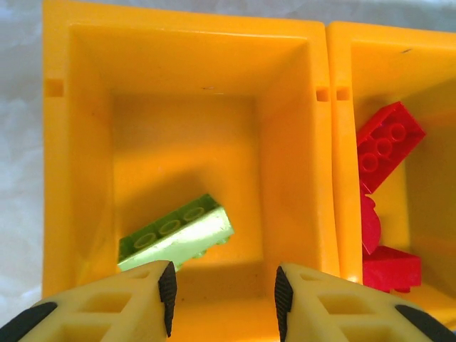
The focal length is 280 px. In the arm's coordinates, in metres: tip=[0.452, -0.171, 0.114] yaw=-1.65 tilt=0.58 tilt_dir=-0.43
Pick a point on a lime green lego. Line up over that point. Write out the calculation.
Lime green lego: at (179, 236)
Spot straight below the gripper: (202, 247)
Error right in the image ~ -0.012 m
Error up in the image ~ 0.006 m
Image right, in the arm's axes = (cos(yaw), sin(yaw)) = (cos(-1.65), sin(-1.65)) = (-0.079, -0.997)
Image up, in the arm's axes = (-sin(yaw), cos(yaw)) = (0.997, -0.079)
Move = error right * image right + error up * image up = -0.012 * (-0.079, -0.997) + 0.006 * (0.997, -0.079) = (0.007, 0.011) m
Target = tip + move = (0.452, -0.171) + (0.007, 0.011) = (0.459, -0.160) m
Distance to move = sqrt(0.007**2 + 0.011**2) = 0.013 m
Lined up before moving (within 0.02 m)? 0.013 < 0.02, so yes
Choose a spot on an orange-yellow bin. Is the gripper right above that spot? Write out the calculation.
Orange-yellow bin: at (172, 107)
Spot straight below the gripper: (202, 247)
Error right in the image ~ -0.016 m
Error up in the image ~ 0.087 m
Image right, in the arm's axes = (cos(yaw), sin(yaw)) = (cos(-1.65), sin(-1.65)) = (-0.079, -0.997)
Image up, in the arm's axes = (-sin(yaw), cos(yaw)) = (0.997, -0.079)
Move = error right * image right + error up * image up = -0.016 * (-0.079, -0.997) + 0.087 * (0.997, -0.079) = (0.088, 0.009) m
Target = tip + move = (0.452, -0.171) + (0.088, 0.009) = (0.540, -0.162) m
Distance to move = sqrt(0.088**2 + 0.009**2) = 0.088 m
Lined up (within 0.02 m)? 0.088 >= 0.02, so no
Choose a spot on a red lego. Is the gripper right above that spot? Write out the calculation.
Red lego: at (390, 135)
Spot straight below the gripper: (202, 247)
Error right in the image ~ 0.134 m
Error up in the image ~ 0.071 m
Image right, in the arm's axes = (cos(yaw), sin(yaw)) = (cos(-1.65), sin(-1.65)) = (-0.079, -0.997)
Image up, in the arm's axes = (-sin(yaw), cos(yaw)) = (0.997, -0.079)
Move = error right * image right + error up * image up = 0.134 * (-0.079, -0.997) + 0.071 * (0.997, -0.079) = (0.060, -0.139) m
Target = tip + move = (0.452, -0.171) + (0.060, -0.139) = (0.512, -0.310) m
Distance to move = sqrt(0.060**2 + (-0.139)**2) = 0.151 m
Lined up (within 0.02 m)? 0.151 >= 0.02, so no
